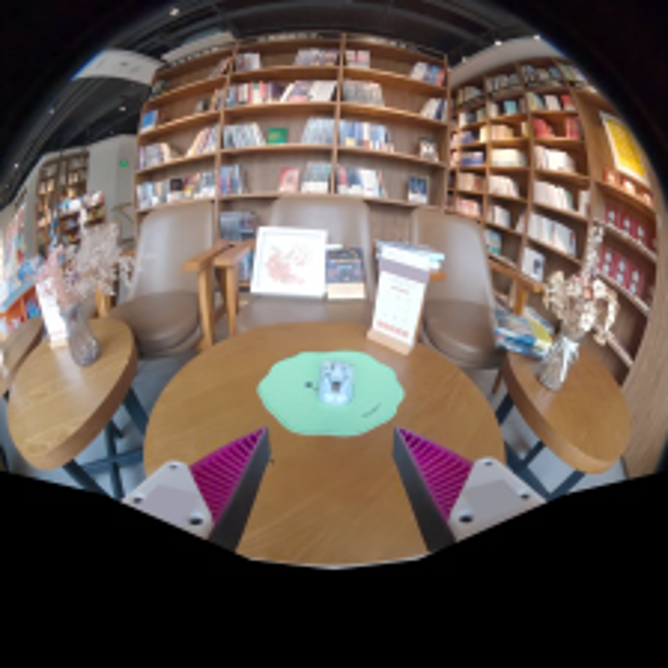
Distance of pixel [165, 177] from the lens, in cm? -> 161.6
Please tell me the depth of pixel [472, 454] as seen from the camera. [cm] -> 33.3
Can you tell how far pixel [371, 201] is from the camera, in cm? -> 200.4
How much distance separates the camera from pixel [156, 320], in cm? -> 80.1
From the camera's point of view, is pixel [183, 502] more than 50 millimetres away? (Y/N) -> Y
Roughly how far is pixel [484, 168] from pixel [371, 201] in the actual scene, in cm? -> 179.5
